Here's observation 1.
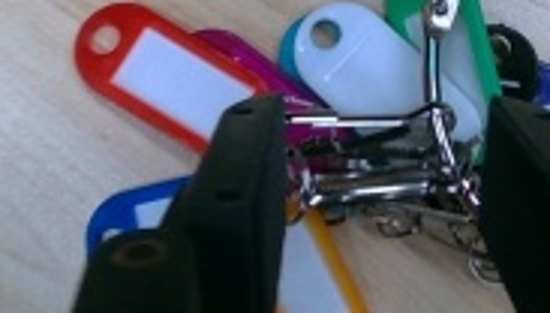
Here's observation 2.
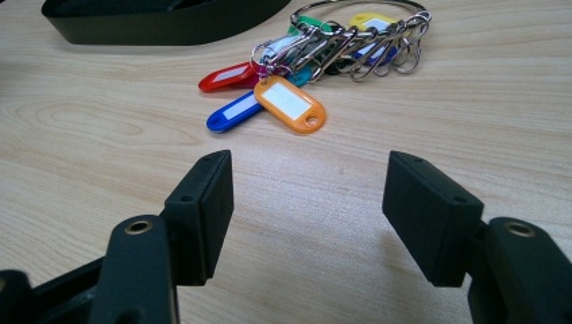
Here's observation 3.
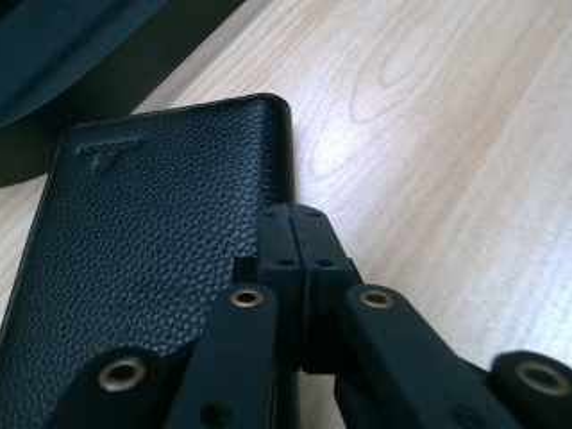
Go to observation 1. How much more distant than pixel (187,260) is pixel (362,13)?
Around 7.2 centimetres.

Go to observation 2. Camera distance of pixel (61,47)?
Around 31.0 centimetres.

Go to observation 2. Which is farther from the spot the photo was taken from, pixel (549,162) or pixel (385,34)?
Pixel (385,34).

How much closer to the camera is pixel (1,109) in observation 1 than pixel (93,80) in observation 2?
9.9 centimetres.

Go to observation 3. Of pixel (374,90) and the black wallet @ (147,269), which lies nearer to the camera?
The black wallet @ (147,269).

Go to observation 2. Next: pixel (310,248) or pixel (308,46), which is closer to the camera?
Pixel (310,248).

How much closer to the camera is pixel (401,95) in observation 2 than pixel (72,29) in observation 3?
5.9 centimetres.

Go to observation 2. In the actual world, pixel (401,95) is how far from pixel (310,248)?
Around 9.6 centimetres.

